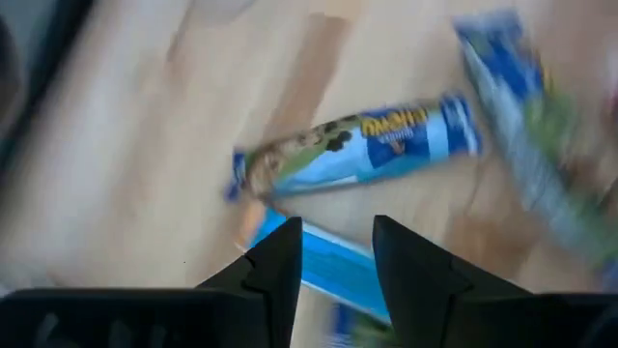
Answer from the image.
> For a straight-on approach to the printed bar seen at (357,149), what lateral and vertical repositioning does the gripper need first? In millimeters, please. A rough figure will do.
Right by 12 millimetres / up by 16 millimetres.
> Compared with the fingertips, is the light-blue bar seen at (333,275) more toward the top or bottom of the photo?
Bottom.
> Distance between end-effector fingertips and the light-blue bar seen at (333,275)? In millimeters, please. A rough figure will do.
48 millimetres.
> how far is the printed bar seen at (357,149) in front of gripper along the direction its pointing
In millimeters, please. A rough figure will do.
52 millimetres.
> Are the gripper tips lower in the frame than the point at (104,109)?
Yes.
